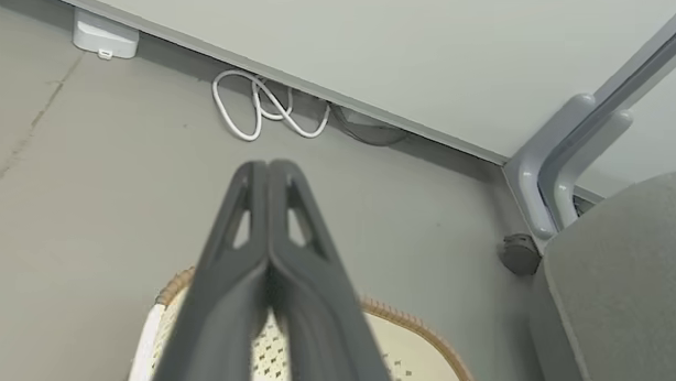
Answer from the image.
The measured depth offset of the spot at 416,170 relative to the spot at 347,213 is 149 millimetres.
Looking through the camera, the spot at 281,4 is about 715 millimetres away.
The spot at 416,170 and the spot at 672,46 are 413 millimetres apart.
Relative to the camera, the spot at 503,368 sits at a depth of 739 millimetres.
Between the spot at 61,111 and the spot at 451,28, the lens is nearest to the spot at 61,111.
